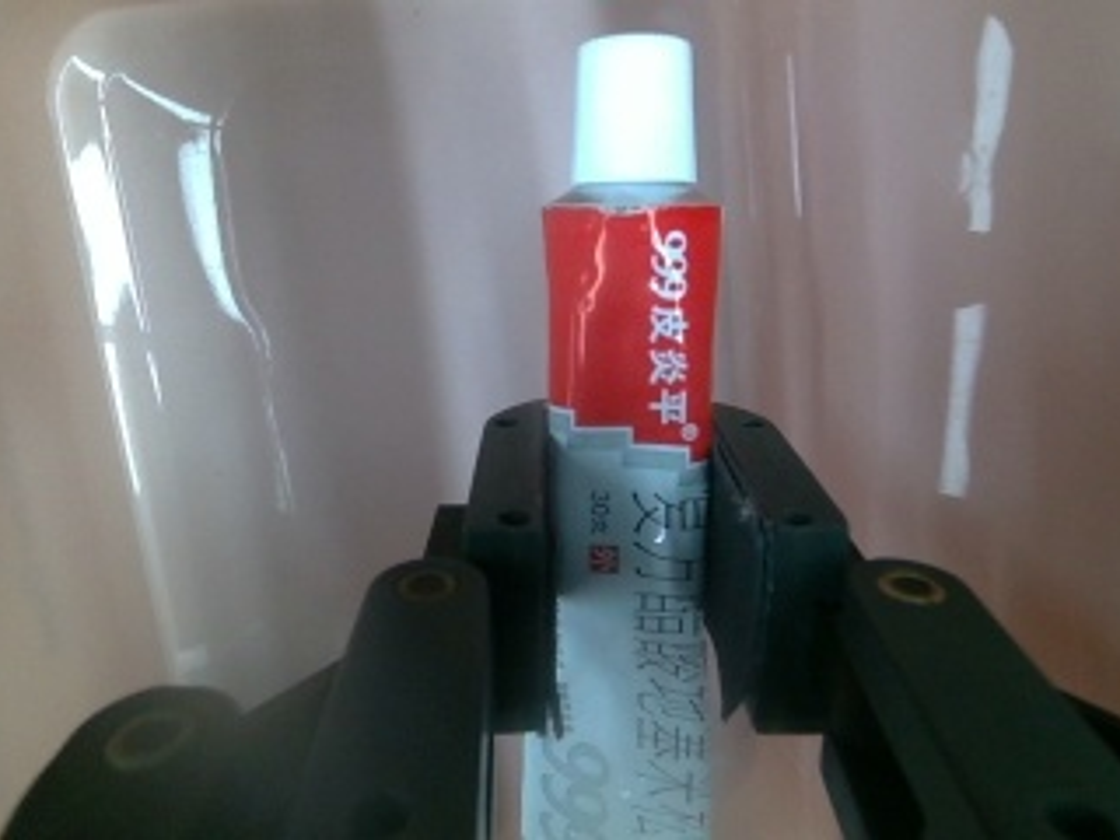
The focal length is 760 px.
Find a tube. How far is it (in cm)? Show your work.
Location: (621, 761)
Edges: (550, 436), (708, 439)
Size in the image = sqrt((708 - 550)**2 + (439 - 436)**2) = 158 px
True size ~ 1.9 cm
Distance = focal length * true size / size in the image = 760 * 1.9 / 158 = 9.1 cm
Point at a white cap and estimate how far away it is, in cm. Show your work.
Location: (635, 113)
Edges: (579, 110), (691, 110)
Size in the image = 691 - 579 = 112 px
True size ~ 1.3 cm
Distance = focal length * true size / size in the image = 760 * 1.3 / 112 = 8.8 cm
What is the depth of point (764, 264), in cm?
17.0
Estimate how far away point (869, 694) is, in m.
0.06
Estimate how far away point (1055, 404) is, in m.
0.17
